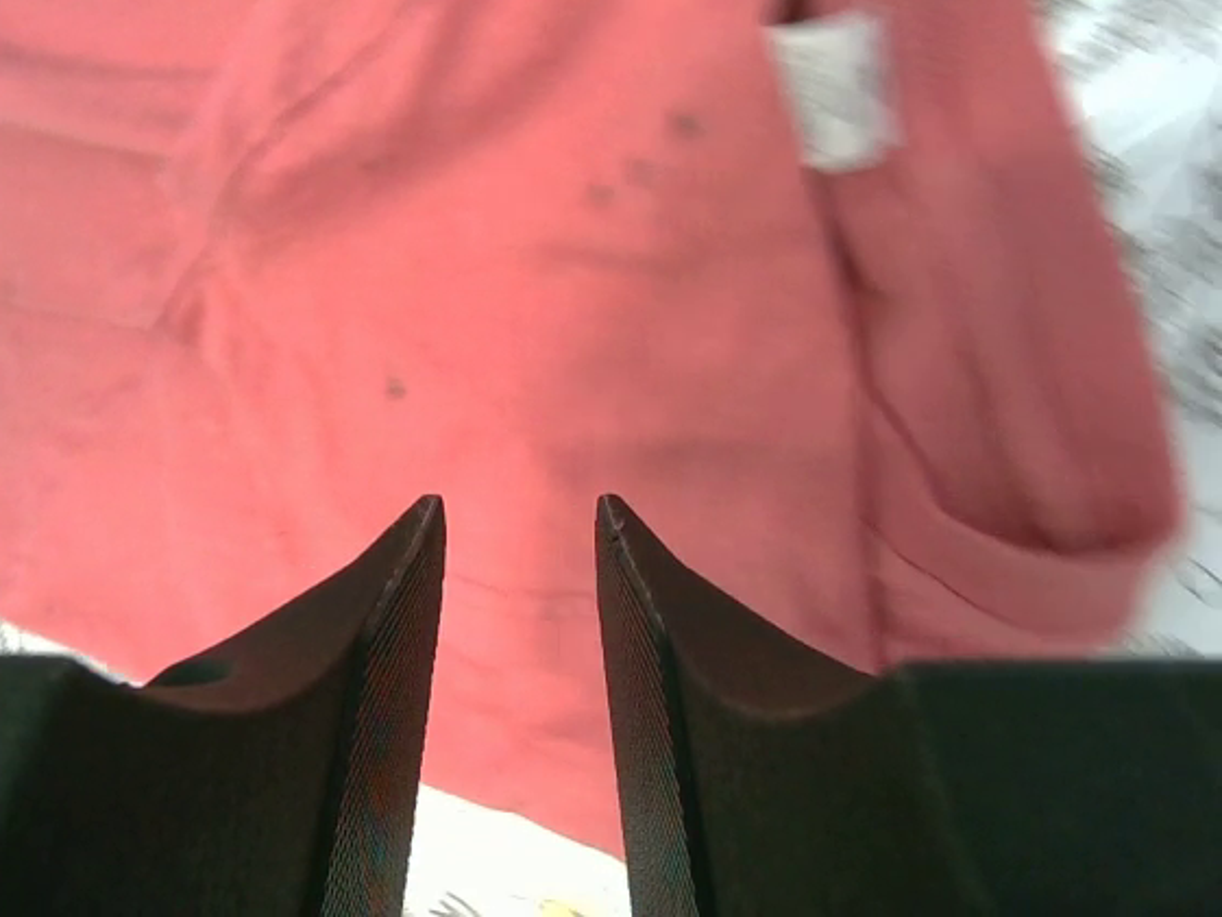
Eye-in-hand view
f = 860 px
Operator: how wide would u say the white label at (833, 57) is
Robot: 0.018 m
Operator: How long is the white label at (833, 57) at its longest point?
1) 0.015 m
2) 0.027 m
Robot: 2) 0.027 m
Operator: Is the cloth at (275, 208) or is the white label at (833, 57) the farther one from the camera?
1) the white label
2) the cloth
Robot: 2) the cloth
